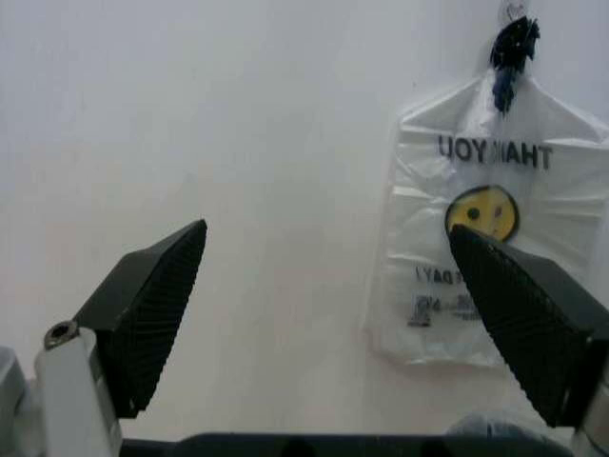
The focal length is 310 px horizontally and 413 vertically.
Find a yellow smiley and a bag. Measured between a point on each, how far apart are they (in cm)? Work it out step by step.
Yellow smiley: at (487, 209), depth ≈ 46.8 cm
Bag: at (520, 176), depth ≈ 46.8 cm
Offset across the image ≈ 6.5 cm
Depth offset = 46.8 - 46.8 = 0.0 cm
Straight-line distance = sqrt(offset across the image^2 + depth offset^2) = sqrt(6.5^2 + 0.0^2) = 6.5 cm
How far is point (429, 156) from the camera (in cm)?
45.5
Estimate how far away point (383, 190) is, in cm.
47.8
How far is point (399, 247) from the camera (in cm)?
47.3
